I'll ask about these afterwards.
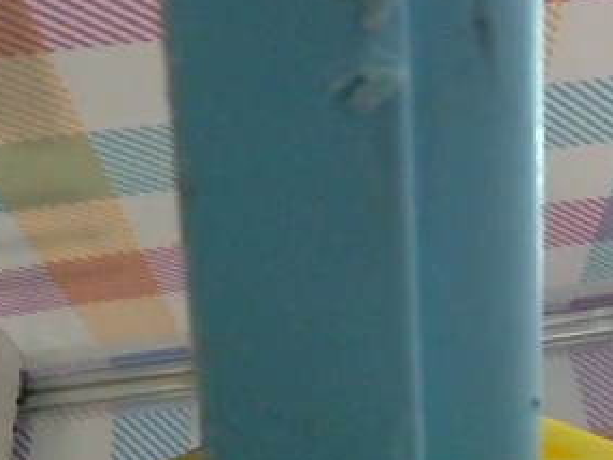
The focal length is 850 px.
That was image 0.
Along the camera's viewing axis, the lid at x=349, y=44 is 4.6 centimetres out.
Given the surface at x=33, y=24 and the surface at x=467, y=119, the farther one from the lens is the surface at x=33, y=24.
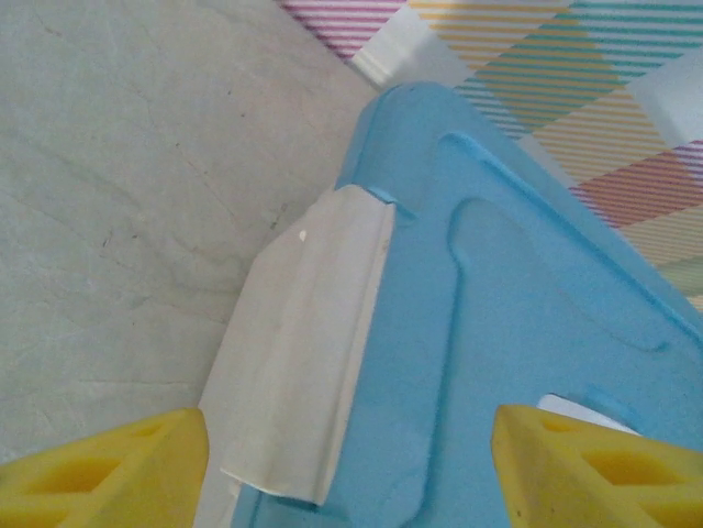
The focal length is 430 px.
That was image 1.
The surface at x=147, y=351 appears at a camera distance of 25.9 centimetres.
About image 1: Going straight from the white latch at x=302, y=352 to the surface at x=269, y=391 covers 1.4 centimetres.
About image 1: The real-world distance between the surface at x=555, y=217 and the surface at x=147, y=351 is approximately 24.0 centimetres.
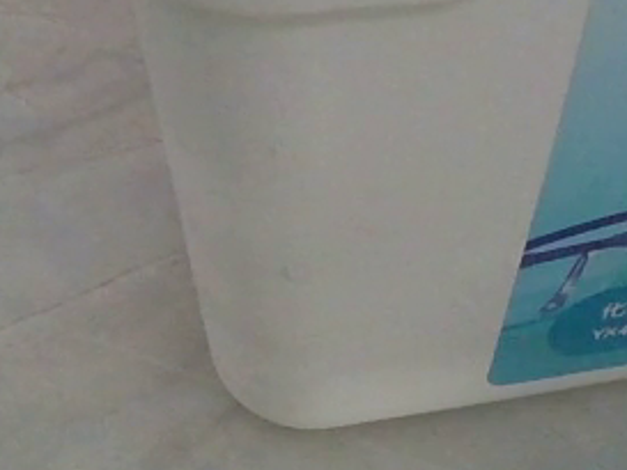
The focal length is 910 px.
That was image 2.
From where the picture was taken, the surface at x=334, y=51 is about 10.3 centimetres away.
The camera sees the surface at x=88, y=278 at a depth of 20.7 centimetres.
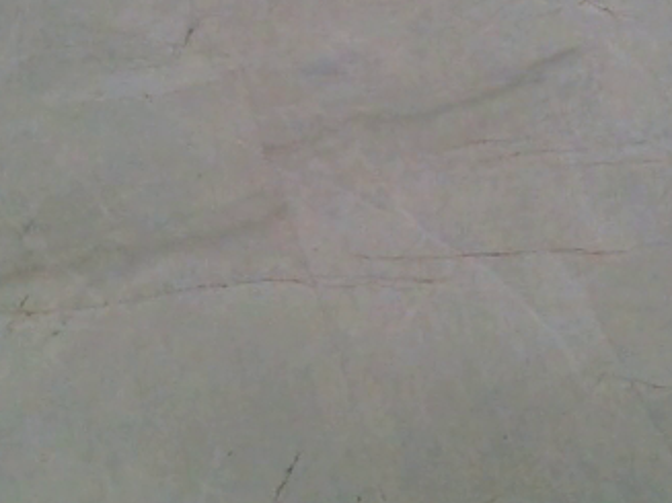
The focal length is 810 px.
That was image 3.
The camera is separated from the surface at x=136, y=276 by 21.0 centimetres.
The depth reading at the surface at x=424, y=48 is 23.9 centimetres.
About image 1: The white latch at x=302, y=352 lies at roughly 12.1 centimetres from the camera.
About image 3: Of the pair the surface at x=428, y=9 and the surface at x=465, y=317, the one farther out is the surface at x=428, y=9.
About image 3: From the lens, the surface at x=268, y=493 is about 17.2 centimetres away.
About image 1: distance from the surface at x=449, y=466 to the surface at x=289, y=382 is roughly 6.5 centimetres
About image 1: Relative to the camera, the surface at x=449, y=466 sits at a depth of 14.1 centimetres.
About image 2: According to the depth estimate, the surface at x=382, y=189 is 12.3 centimetres from the camera.
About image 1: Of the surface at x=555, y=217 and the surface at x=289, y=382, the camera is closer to the surface at x=289, y=382.
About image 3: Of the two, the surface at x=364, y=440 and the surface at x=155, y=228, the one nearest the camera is the surface at x=364, y=440.
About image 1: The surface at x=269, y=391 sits 11.8 centimetres from the camera.
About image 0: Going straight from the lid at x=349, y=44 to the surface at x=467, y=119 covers 0.8 centimetres.
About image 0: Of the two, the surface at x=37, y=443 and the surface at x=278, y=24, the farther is the surface at x=37, y=443.
